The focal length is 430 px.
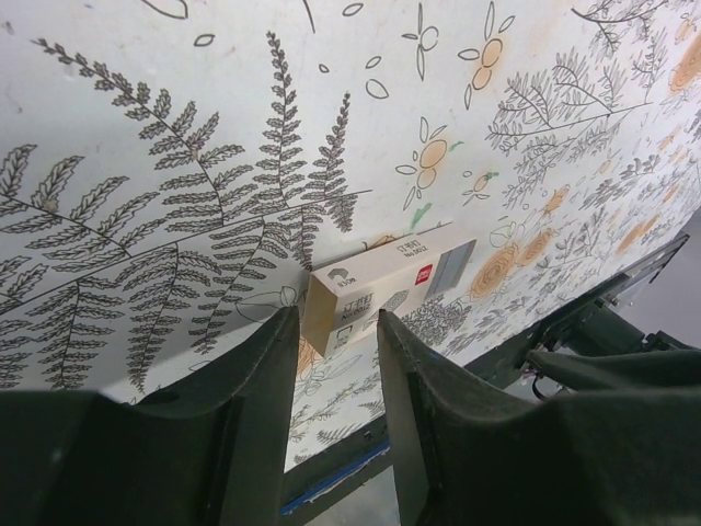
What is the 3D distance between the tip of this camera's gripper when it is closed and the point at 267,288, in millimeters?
26

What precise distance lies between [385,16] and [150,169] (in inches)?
2.71

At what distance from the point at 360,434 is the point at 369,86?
0.818 ft

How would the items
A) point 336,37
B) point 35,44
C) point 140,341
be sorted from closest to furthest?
point 35,44, point 336,37, point 140,341

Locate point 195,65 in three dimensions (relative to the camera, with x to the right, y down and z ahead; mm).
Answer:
(-30, -42, 88)

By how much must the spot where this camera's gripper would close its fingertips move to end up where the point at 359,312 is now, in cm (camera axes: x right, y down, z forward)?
(0.8, -0.1, 0.6)

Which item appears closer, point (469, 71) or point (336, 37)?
point (336, 37)

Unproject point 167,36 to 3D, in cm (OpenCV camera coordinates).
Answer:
(-3.4, -4.4, 8.2)

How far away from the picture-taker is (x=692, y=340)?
66.0 cm

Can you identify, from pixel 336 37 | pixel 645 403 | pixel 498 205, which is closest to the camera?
pixel 645 403

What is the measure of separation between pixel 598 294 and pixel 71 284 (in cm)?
52.3

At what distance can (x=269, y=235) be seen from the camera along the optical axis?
0.130m

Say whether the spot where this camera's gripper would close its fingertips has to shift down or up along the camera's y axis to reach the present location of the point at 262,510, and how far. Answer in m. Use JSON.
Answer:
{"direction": "down", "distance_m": 0.028}

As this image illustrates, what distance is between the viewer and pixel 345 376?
0.222 meters

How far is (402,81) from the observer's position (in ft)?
0.407

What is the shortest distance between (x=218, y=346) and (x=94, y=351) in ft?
0.130

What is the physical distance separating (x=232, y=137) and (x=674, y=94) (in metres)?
0.290

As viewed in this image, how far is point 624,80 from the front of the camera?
20.9 cm

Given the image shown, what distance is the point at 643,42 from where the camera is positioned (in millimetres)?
197

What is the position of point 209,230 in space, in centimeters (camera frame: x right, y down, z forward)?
(-3.6, -1.0, 11.6)

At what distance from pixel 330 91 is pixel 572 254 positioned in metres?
0.294

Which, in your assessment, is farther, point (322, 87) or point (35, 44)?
point (322, 87)

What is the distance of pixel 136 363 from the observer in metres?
0.128

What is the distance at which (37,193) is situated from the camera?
85 millimetres

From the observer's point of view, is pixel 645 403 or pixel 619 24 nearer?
pixel 645 403

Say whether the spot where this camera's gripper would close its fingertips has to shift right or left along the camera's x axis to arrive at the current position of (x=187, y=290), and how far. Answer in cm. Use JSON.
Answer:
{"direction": "left", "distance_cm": 4.3}

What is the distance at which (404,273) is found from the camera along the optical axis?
0.525 ft
